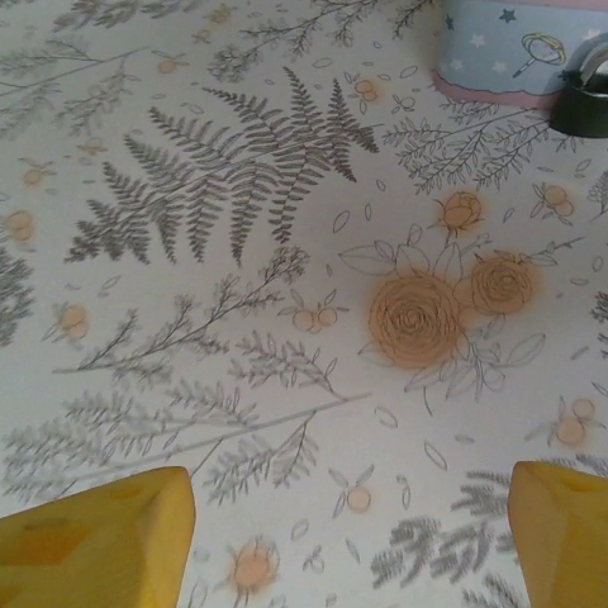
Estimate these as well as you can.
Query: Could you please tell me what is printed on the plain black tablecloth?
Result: The surface is not plain black; it is a pale colour with grey fern sprigs and orange flowers printed on it.
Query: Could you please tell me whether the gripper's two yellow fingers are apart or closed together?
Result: The two yellow fingers are apart, with a wide gap between them.
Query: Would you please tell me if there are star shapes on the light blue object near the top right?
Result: Yes, there are star shapes on the light blue object.
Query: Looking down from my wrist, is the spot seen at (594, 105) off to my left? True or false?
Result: false
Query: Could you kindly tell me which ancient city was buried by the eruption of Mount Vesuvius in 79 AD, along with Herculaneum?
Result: The city of Pompeii was buried by that eruption.
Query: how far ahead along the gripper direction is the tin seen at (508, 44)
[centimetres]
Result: around 16.9 cm
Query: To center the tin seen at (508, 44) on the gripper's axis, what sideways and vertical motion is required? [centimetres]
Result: right by 7.0 cm and up by 8.3 cm
